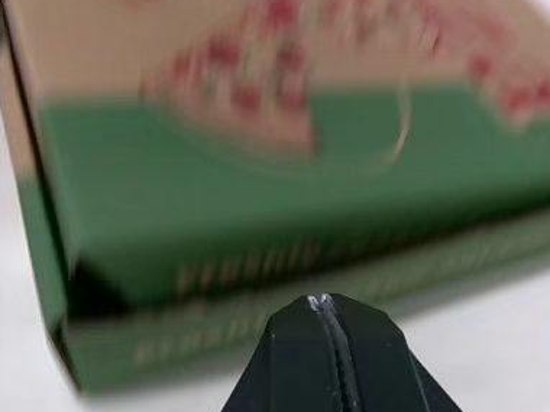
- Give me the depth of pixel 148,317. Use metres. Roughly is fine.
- Estimated at 0.13 metres.
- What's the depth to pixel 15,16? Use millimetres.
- Estimated at 151 millimetres.
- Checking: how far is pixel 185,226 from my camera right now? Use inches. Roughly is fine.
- 5 inches from the camera.
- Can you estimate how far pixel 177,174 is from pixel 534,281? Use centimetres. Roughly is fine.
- It's about 14 centimetres.
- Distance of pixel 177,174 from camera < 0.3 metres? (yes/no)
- yes
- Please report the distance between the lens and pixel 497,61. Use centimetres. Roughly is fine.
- 19 centimetres.
